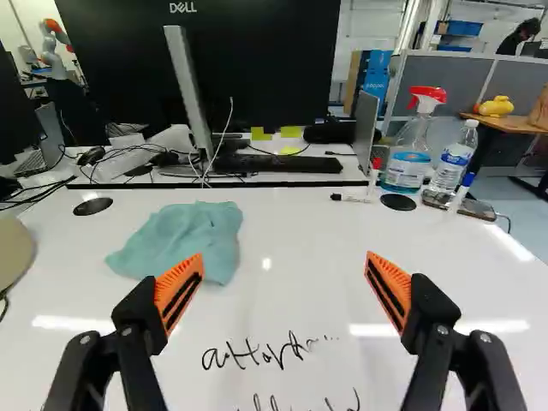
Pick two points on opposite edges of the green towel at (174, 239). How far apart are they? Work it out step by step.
True span ≈ 23.4 cm
Endpoints: (130, 236), (238, 244)
Span in pixels = √((238 - 130)² + (244 - 236)²) = 108 px
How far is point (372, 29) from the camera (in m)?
4.74
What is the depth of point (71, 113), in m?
2.66
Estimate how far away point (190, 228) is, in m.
0.41
